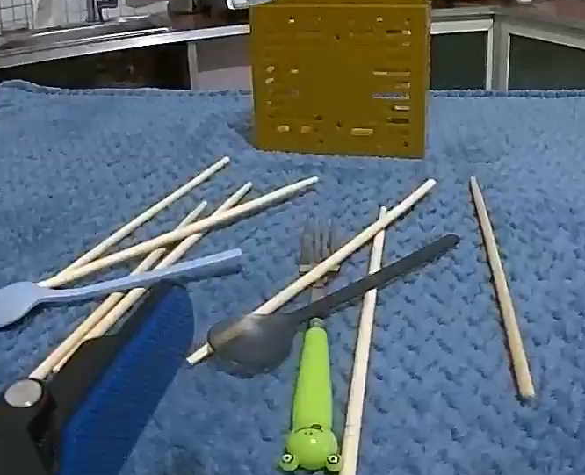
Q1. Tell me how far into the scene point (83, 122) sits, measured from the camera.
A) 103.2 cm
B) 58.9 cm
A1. B)

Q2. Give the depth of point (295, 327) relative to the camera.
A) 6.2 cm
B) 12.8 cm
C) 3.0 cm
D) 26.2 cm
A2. D)

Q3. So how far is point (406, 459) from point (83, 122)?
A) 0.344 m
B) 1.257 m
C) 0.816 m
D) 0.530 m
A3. D)

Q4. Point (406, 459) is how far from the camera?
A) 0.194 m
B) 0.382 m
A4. A)

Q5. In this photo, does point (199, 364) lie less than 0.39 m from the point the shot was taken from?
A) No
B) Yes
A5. B)

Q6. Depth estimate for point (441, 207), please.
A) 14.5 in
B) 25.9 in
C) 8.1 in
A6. A)

